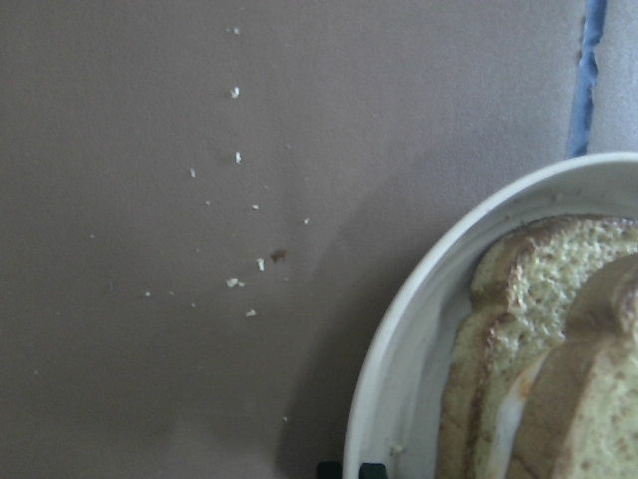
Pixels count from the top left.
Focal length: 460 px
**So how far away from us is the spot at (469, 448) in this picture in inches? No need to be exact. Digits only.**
5

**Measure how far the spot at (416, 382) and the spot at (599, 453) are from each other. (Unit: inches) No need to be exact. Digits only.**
2

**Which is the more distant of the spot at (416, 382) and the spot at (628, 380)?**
spot at (416, 382)

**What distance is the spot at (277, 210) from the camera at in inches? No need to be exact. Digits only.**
6

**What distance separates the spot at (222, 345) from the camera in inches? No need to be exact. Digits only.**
6

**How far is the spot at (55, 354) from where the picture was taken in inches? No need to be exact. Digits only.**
5

